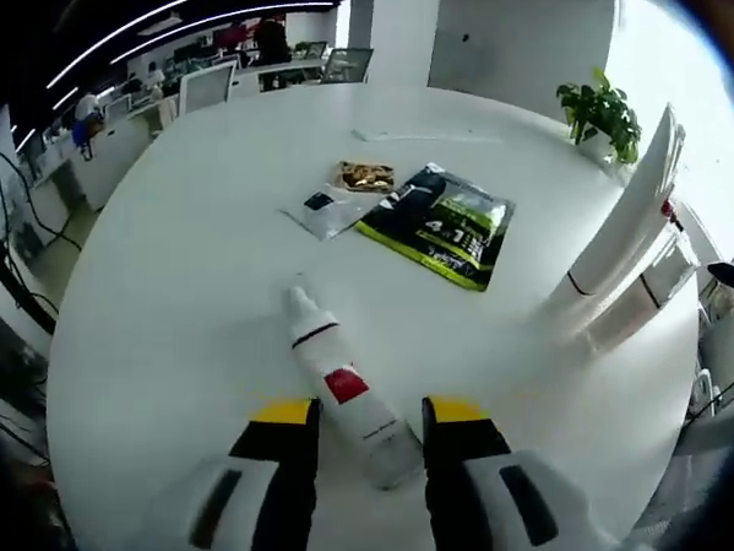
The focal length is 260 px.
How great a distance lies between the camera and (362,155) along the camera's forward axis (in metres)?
0.31

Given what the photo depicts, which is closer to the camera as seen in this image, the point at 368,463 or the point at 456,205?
the point at 368,463

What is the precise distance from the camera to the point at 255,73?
1.41 m

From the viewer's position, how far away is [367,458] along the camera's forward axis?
9.1 centimetres

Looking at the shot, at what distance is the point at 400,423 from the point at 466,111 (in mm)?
760

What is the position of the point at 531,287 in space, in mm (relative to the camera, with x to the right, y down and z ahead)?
(137, 10, 185)

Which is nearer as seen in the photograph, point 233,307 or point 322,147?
point 233,307

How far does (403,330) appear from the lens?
157 millimetres

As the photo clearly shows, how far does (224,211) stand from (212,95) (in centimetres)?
152.8

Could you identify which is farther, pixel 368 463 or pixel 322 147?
pixel 322 147

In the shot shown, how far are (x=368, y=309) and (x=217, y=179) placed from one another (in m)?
0.26

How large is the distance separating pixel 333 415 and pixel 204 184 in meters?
0.30

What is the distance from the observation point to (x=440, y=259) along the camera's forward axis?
7.67 inches

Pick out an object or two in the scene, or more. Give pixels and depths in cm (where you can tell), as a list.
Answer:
- small clear sachet (324, 208)
- white round table (190, 318): 15.1 cm
- snack packet (364, 173): 27.2 cm
- potted plant (603, 109)
- white bottle (342, 382): 10.8 cm

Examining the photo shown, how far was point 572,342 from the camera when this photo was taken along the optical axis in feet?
0.50

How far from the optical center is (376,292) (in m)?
0.17

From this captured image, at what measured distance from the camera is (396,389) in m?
0.13

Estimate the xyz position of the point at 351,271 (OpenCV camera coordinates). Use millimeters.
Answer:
(-11, -3, 185)
